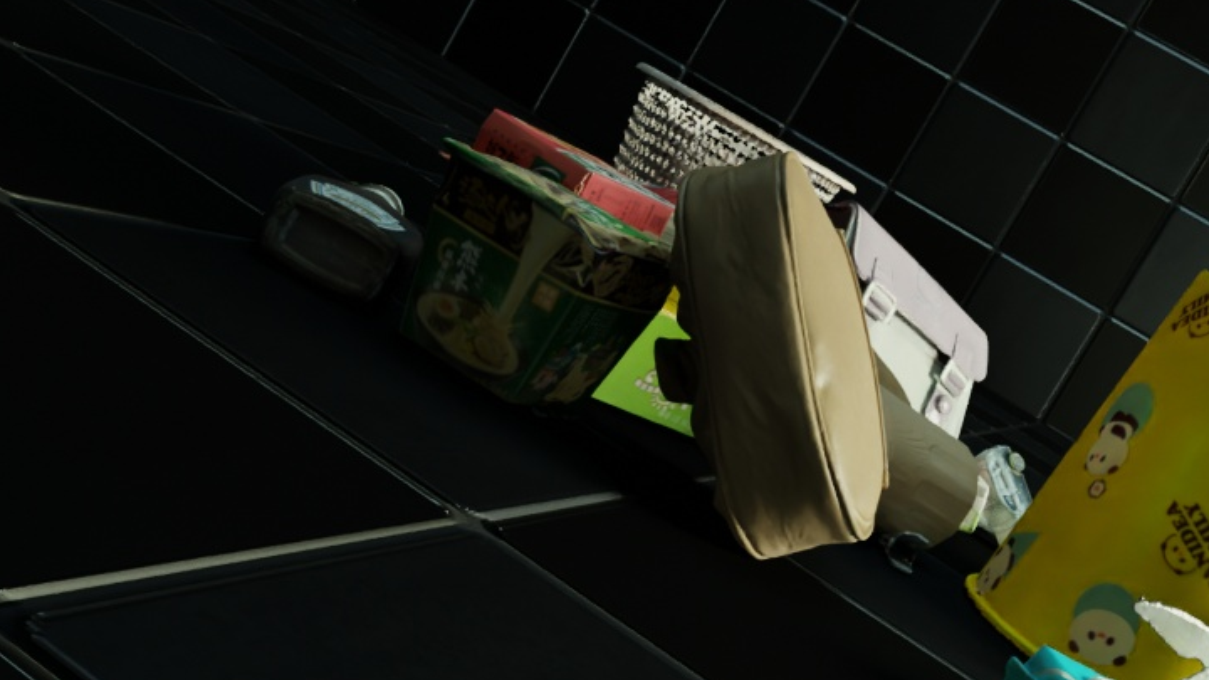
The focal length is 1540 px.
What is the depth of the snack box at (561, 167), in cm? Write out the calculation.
Edge pixels: (480, 126), (671, 222)
True span ≈ 14.0 cm
Apparent span = √((671 - 480)² + (222 - 126)²) = 214 px
Distance = focal length × true span / apparent span = 1540 × 14.0 / 214 = 100.7 cm
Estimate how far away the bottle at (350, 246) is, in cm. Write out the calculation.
Edge pixels: (278, 191), (417, 257)
True span ≈ 8.7 cm
Apparent span = √((417 - 278)² + (257 - 191)²) = 154 px
Distance = focal length × true span / apparent span = 1540 × 8.7 / 154 = 87.0 cm
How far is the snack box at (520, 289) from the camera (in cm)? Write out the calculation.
Edge pixels: (433, 201), (652, 321)
True span ≈ 13.2 cm
Apparent span = √((652 - 433)² + (321 - 201)²) = 250 px
Distance = focal length × true span / apparent span = 1540 × 13.2 / 250 = 81.3 cm
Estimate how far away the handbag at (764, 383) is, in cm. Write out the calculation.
Edge pixels: (733, 164), (810, 550)
True span ≈ 20.6 cm
Apparent span = √((810 - 733)² + (550 - 164)²) = 394 px
Distance = focal length × true span / apparent span = 1540 × 20.6 / 394 = 80.5 cm
